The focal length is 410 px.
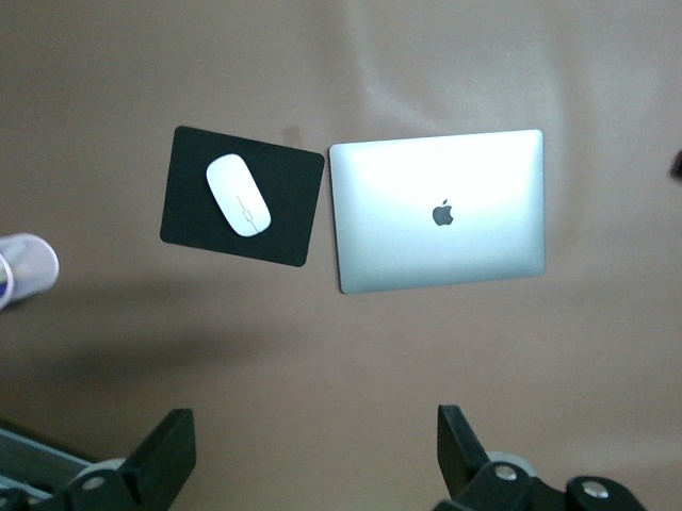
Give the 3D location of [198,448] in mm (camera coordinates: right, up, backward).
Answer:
(-222, -288, -624)

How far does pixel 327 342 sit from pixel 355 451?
0.18m

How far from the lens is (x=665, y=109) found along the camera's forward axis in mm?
590

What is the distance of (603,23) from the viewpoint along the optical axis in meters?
0.57

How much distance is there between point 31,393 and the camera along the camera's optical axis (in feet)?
1.95

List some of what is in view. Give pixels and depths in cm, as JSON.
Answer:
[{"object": "laptop", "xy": [437, 208], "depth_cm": 58.6}]

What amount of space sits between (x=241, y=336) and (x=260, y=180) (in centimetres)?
22.8

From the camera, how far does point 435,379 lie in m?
0.63

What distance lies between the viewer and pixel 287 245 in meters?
0.59

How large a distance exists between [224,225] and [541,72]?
49.3 cm

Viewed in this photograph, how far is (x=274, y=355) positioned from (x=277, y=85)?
0.38 m

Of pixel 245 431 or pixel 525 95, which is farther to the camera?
pixel 245 431

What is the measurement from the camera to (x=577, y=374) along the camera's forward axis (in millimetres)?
646

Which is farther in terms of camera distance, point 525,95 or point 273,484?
point 273,484

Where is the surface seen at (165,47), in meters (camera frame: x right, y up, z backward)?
(-0.235, 0.280, -0.538)

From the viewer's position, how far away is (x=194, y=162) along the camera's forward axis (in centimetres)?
56.2

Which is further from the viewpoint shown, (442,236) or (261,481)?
(261,481)

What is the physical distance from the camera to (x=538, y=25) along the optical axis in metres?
0.56
